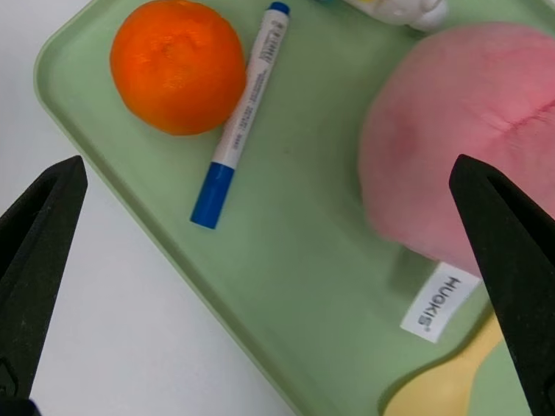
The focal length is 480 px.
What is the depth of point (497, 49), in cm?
20.5
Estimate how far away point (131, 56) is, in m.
0.237
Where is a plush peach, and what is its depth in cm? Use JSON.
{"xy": [493, 144], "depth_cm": 20.3}
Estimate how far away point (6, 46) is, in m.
0.326
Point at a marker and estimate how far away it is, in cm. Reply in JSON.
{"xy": [243, 117], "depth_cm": 28.5}
